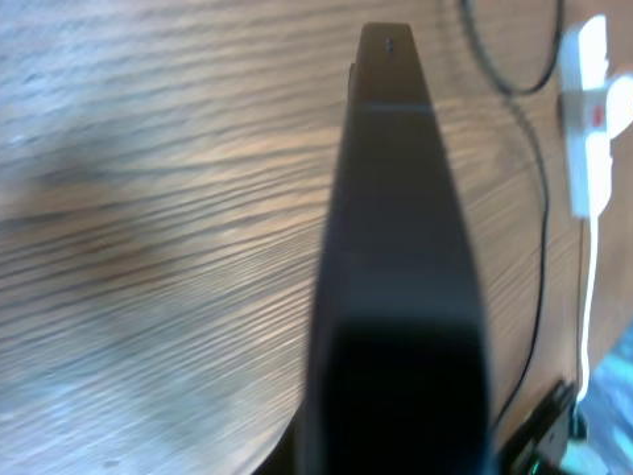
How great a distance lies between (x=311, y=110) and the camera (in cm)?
23.8

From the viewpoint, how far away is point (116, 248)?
0.618 ft

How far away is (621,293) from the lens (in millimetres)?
637

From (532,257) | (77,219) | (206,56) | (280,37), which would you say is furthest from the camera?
(532,257)

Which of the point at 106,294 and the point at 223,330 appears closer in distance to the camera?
the point at 106,294

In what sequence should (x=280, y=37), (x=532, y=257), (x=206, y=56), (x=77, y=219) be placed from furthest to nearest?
(x=532, y=257) → (x=280, y=37) → (x=206, y=56) → (x=77, y=219)

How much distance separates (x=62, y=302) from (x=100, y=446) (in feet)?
0.224

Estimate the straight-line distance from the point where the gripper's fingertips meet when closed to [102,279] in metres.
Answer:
0.134

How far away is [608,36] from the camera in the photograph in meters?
0.476

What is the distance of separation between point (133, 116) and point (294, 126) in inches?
3.18

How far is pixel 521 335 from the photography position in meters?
0.438

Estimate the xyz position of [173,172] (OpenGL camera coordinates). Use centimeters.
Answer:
(-6.3, 2.9, -19.8)

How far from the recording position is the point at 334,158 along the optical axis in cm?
25.3

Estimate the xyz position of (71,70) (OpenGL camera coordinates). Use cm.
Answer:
(-9.2, 6.3, -17.0)

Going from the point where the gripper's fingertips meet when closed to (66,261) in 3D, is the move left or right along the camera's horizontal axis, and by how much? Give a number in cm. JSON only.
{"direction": "left", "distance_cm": 10.6}

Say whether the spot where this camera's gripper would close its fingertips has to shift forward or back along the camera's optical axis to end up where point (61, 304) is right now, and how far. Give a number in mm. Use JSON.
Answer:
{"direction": "forward", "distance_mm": 84}

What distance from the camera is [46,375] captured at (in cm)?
17.9

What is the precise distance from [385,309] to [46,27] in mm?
179

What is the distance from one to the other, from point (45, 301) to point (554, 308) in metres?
0.493

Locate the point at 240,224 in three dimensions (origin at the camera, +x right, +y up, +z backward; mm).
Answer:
(-38, 6, -222)

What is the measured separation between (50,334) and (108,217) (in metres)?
0.051

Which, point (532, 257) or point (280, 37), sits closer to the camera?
point (280, 37)

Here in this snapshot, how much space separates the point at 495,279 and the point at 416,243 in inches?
14.56

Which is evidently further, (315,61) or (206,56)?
(315,61)

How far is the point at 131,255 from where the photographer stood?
0.192 meters

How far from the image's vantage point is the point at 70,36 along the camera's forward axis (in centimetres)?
16.8

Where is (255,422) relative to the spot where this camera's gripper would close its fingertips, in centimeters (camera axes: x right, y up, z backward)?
(-4.1, -7.1, -14.9)
